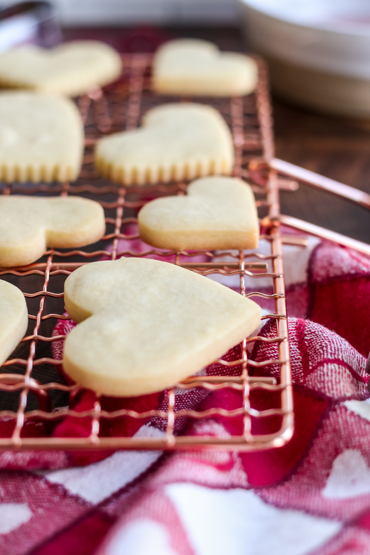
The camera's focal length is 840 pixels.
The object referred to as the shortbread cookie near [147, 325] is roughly 7.0 cm long.
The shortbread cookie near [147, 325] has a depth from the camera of 30.7 cm.
